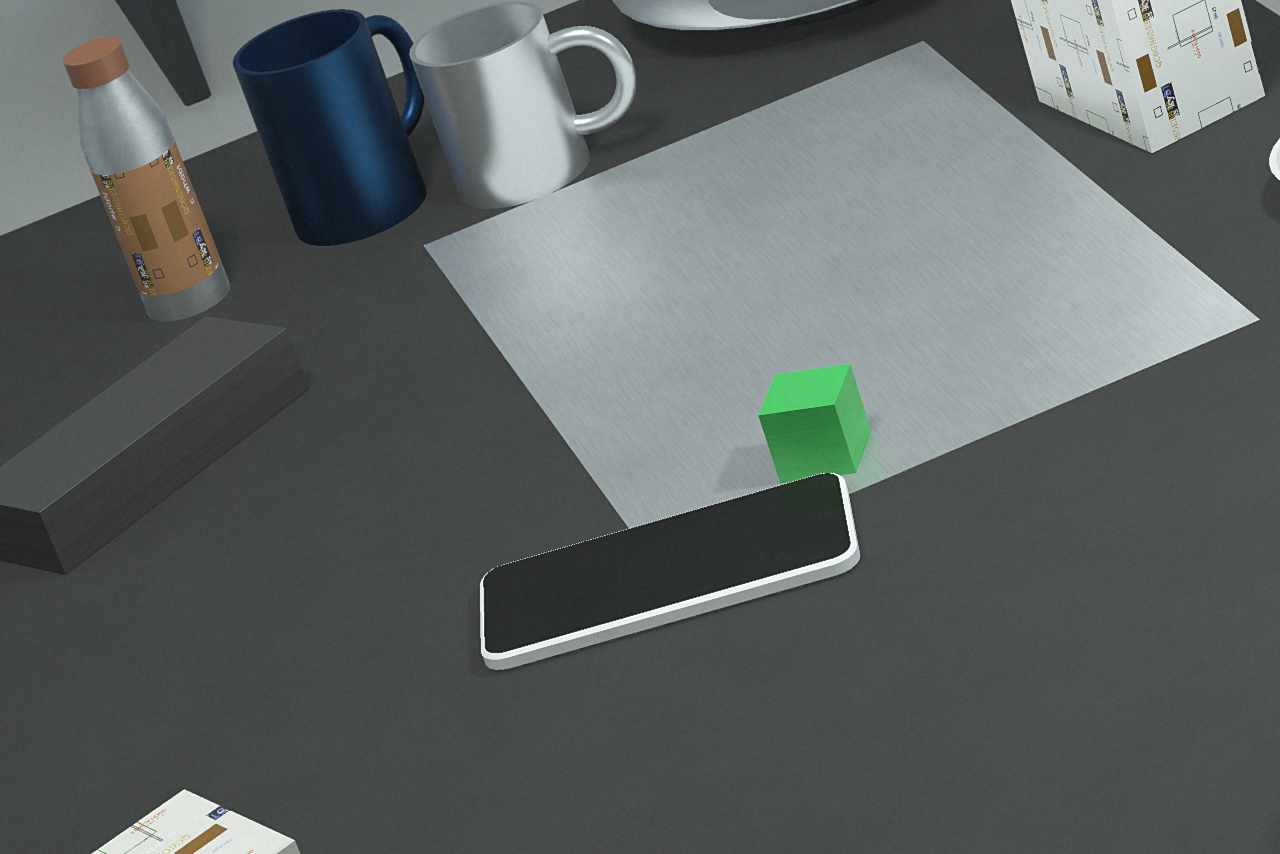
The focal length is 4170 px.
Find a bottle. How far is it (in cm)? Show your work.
Pixel: (144, 185)
Endpoints: (88, 42), (194, 314)
Apparent span = sqrt((194 - 88)**2 + (314 - 42)**2) = 292 px
Physical span ~ 14.5 cm
Depth = focal length * physical span / apparent span = 4170 * 14.5 / 292 = 207.1 cm
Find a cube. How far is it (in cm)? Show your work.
Pixel: (815, 423)
Endpoints: (806, 370), (821, 472)
Apparent span = sqrt((821 - 806)**2 + (472 - 370)**2) = 103 px
Physical span ~ 4.5 cm
Depth = focal length * physical span / apparent span = 4170 * 4.5 / 103 = 182.2 cm
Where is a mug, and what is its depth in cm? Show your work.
Pixel: (335, 123)
Endpoints: (308, 14), (388, 228)
Apparent span = sqrt((388 - 308)**2 + (228 - 14)**2) = 228 px
Physical span ~ 11.8 cm
Depth = focal length * physical span / apparent span = 4170 * 11.8 / 228 = 215.8 cm
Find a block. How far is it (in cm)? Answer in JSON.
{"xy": [143, 440], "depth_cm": 188.7}
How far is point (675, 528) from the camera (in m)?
1.72
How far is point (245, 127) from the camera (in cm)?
486.8
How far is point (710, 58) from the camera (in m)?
2.16
